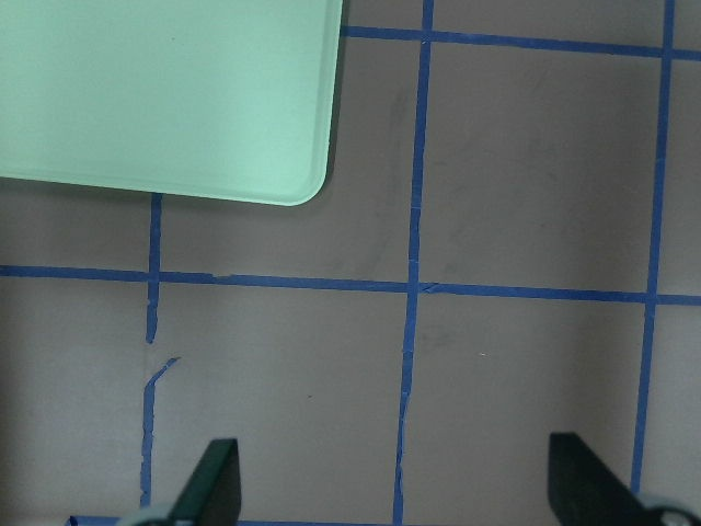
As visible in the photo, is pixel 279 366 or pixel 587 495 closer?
pixel 587 495

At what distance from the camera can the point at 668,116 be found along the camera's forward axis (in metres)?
0.496

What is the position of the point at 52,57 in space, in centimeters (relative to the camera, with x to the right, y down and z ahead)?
(-27.3, -18.9, 46.1)

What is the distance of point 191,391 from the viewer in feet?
1.564

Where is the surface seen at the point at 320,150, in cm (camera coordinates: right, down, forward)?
(-2.9, -10.6, 47.4)

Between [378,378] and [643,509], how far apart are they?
0.382 metres

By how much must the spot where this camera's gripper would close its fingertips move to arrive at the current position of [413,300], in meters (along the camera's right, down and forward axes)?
(0.047, -0.023, 0.326)

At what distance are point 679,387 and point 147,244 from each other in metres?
0.534

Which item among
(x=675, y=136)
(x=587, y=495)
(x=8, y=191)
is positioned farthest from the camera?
(x=675, y=136)

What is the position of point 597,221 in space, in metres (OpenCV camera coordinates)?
(0.239, -0.042, 0.494)

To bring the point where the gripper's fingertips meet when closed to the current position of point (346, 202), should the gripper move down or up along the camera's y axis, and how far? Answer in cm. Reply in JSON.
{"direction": "up", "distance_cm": 11.7}

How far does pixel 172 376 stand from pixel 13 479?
17.5cm

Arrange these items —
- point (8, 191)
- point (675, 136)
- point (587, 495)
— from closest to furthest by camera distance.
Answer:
point (587, 495) < point (8, 191) < point (675, 136)

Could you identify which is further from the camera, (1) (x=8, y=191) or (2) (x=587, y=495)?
(1) (x=8, y=191)

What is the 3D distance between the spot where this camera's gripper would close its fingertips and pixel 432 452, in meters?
0.357

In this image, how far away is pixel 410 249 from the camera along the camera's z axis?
48.5 centimetres

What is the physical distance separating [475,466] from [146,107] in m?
0.460

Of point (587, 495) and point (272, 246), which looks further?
point (272, 246)

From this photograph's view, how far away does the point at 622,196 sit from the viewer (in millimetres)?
495

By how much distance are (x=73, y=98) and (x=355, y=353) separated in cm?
35.0

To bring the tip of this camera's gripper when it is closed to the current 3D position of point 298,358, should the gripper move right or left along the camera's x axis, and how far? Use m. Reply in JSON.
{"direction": "left", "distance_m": 0.063}

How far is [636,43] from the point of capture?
0.492 meters

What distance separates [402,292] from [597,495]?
37.1 cm

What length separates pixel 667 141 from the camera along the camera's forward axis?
1.627 feet

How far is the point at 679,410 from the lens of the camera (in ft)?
1.648

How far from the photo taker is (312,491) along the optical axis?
1.588ft

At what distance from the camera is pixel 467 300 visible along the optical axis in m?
0.489
